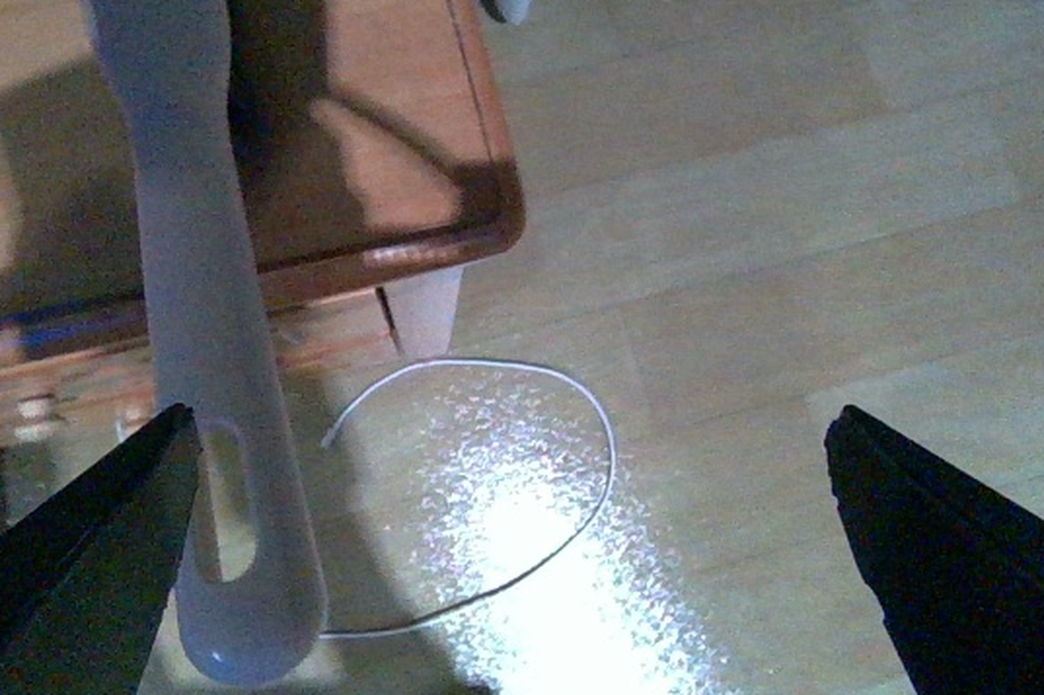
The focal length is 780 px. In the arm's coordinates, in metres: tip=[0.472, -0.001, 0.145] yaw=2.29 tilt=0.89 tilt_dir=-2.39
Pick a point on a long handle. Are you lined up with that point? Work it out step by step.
Long handle: pixel (213, 292)
Where the gripper would land, going straight down: (471, 537)
Gap right in the image ≈ -0.059 m
Gap up in the image ≈ 0.037 m
Image right, in the arm's axes = (cos(yaw), sin(yaw)) = (cos(2.29), sin(2.29)) = (-0.659, 0.752)
Image up, in the arm's axes = (-sin(yaw), cos(yaw)) = (-0.752, -0.659)
Move = gap right * image right + gap up * image up = -0.059 * (-0.659, 0.752) + 0.037 * (-0.752, -0.659) = (0.011, -0.069) m
Goal = tip + move = (0.472, -0.001) + (0.011, -0.069) = (0.483, -0.070) m
Distance to move = sqrt(0.011^2 + (-0.069)^2) = 0.070 m
Lined up (within 0.02 m)? 0.070 >= 0.02, so no
